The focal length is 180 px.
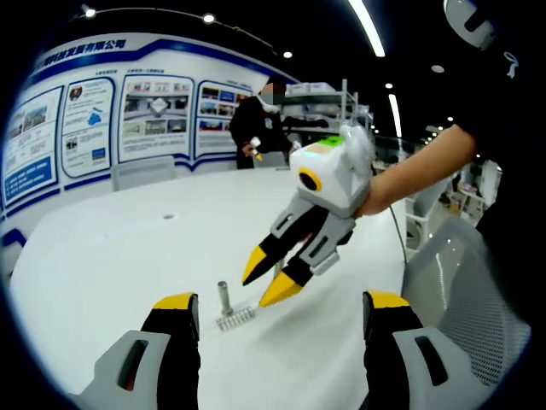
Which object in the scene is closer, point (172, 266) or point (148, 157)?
point (172, 266)

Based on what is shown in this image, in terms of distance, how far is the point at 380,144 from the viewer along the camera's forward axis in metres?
4.691

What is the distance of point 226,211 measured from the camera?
56.7 cm

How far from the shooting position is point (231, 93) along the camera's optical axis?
7.376 ft

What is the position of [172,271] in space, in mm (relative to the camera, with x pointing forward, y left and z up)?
(277, 193, -113)

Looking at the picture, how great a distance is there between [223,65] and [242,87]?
20.00 inches

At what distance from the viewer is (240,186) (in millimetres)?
885

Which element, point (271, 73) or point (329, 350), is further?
point (271, 73)

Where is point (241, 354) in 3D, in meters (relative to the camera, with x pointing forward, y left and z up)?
(0.158, 0.043, -0.170)

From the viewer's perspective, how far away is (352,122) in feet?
8.677

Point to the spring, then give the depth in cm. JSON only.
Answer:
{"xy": [232, 320], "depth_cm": 20.4}

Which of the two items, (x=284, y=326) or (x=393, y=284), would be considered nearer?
(x=284, y=326)

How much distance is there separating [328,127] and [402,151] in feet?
12.268

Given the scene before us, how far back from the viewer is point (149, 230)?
1.300 feet

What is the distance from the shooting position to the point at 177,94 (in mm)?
1641

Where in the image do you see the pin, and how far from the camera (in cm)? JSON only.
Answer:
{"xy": [223, 297], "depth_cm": 19.9}

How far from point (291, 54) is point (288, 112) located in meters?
1.302

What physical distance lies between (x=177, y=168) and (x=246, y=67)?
192.8cm

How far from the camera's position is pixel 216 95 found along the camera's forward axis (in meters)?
2.071
